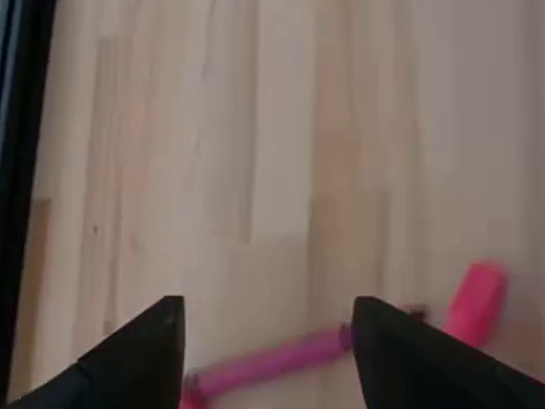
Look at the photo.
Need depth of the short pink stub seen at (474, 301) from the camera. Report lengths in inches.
5.5 inches
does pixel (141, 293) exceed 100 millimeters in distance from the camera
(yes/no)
yes
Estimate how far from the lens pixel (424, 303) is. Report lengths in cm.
15.1 centimeters
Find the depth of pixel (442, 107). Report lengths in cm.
16.1 centimeters
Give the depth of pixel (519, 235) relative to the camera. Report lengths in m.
0.142 meters
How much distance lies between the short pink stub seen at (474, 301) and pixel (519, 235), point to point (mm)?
21 millimeters
